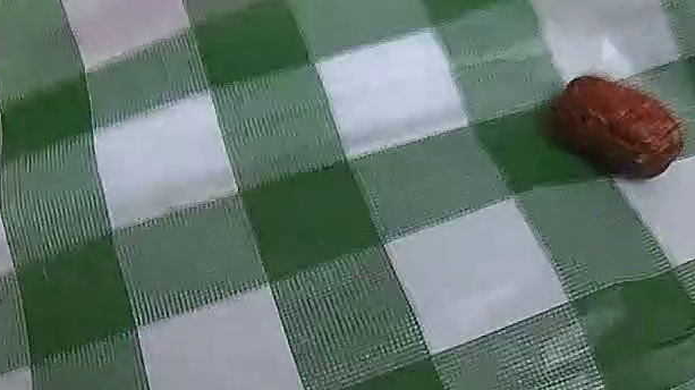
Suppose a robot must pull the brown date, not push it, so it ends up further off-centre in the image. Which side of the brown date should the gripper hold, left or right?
right
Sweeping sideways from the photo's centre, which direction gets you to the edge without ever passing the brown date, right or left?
left
